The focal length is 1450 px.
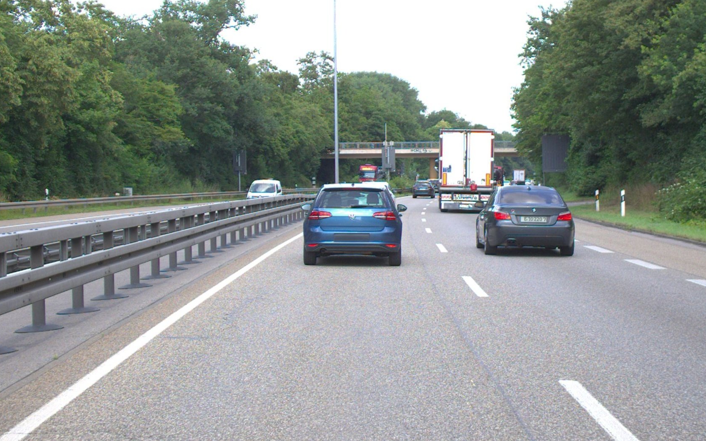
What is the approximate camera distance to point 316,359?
488 inches

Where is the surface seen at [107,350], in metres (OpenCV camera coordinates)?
(-2.16, 1.13, 12.74)

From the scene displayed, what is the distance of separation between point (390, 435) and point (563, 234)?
64.5 ft

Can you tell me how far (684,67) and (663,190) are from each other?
9.47 metres

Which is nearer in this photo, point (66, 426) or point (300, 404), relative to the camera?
point (66, 426)

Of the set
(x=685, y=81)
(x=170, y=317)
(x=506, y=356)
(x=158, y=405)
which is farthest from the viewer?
(x=685, y=81)

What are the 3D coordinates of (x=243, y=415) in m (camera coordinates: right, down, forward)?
(-0.71, 1.26, 9.40)

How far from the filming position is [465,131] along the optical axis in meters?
67.7

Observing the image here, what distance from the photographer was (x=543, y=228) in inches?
1104

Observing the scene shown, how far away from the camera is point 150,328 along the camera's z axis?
14.7 meters

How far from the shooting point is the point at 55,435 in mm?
8560

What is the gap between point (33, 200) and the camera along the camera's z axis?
220ft

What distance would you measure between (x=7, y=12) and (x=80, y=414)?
65.0 meters

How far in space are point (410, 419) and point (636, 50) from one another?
53.7m

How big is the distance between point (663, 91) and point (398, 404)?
51782 millimetres

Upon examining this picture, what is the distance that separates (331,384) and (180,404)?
138 centimetres

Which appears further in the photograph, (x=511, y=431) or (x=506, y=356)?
(x=506, y=356)

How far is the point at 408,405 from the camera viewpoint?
9928 mm

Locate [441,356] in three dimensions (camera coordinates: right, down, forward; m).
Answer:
(0.77, 1.18, 12.55)

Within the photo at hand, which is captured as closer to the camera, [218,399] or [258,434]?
[258,434]

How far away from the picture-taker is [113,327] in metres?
14.8

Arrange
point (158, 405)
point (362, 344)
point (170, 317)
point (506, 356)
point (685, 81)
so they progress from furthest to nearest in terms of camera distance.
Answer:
point (685, 81) → point (170, 317) → point (362, 344) → point (506, 356) → point (158, 405)

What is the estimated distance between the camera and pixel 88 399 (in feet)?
33.0
